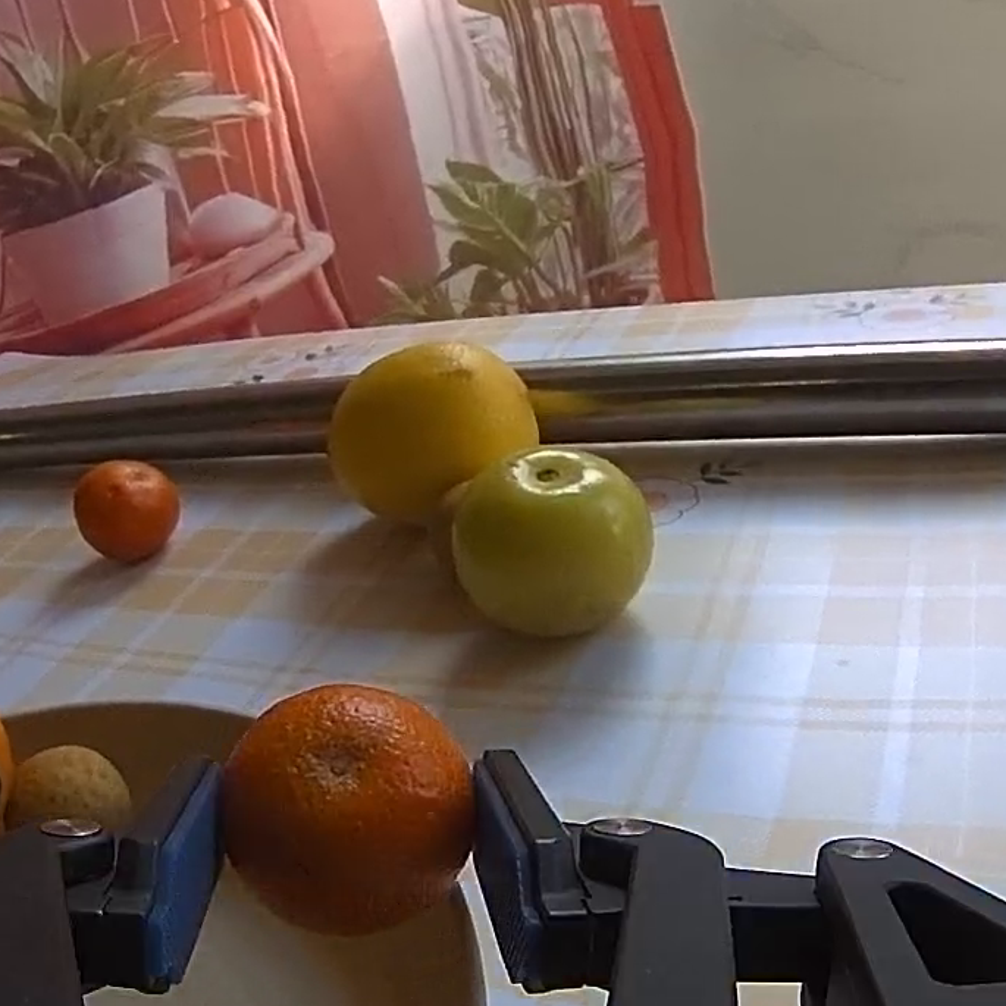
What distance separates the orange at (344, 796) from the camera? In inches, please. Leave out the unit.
5.1
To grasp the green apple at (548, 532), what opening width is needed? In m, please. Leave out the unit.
0.048
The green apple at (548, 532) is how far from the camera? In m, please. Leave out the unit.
0.245
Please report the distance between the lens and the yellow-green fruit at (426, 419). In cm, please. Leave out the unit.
30.6
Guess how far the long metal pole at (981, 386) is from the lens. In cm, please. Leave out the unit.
27.3
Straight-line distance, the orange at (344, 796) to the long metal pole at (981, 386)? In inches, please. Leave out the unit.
9.5
